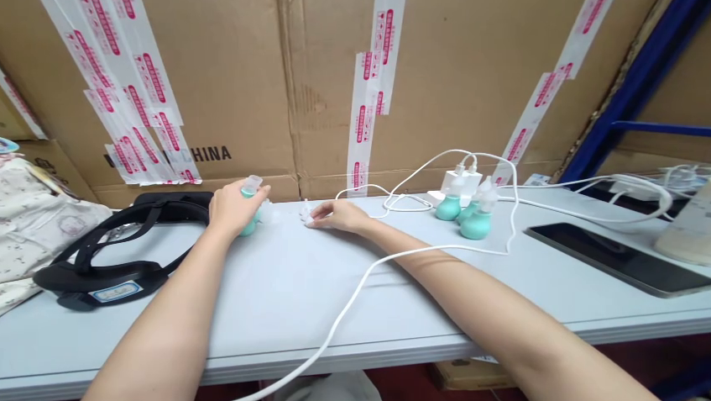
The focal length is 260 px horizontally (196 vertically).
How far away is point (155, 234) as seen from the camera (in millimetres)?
396

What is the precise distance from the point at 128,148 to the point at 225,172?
173mm

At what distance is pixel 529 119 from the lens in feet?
1.93

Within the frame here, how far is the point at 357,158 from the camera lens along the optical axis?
540 millimetres

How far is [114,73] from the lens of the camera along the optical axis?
14.04 inches

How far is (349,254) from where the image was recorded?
0.37 m

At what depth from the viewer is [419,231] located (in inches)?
17.51

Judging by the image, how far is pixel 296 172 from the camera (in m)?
0.53

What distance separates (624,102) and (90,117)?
93.1 centimetres

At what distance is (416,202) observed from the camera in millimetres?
550

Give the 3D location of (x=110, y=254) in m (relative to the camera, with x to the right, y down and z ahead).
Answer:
(-0.380, 0.110, 0.339)

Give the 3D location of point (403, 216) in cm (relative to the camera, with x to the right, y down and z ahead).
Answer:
(8.3, 3.9, 49.7)

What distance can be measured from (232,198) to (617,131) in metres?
0.73

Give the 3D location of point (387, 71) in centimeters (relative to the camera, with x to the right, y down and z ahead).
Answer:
(4.7, -27.4, 47.0)

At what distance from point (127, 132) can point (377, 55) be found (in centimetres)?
44.3

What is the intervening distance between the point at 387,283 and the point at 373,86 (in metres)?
0.42

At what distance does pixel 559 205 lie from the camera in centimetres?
57.8
